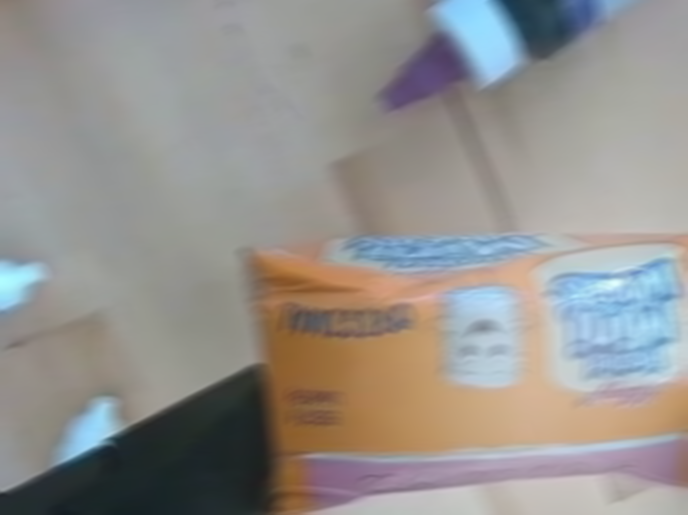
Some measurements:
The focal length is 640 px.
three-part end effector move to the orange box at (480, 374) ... Left by 0.005 m; up by 0.014 m; back by 0.018 m
